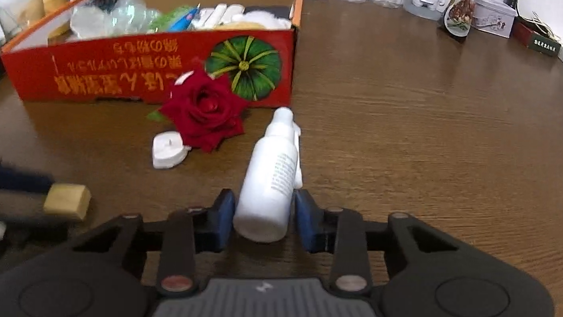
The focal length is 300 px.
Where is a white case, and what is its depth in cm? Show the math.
Pixel: (168, 150)
Edge pixels: (151, 151), (191, 148)
Apparent size = sqrt((191 - 151)**2 + (151 - 148)**2) = 40 px
Real size ~ 2.9 cm
Depth = focal length * real size / apparent size = 300 * 2.9 / 40 = 21.8 cm
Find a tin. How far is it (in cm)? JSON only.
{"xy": [492, 20], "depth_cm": 42.9}
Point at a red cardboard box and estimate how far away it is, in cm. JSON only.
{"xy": [105, 74], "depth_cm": 23.6}
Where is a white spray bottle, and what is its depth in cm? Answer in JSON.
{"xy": [271, 182], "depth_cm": 13.4}
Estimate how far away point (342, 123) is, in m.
0.234
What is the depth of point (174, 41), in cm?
21.0
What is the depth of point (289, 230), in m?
0.160
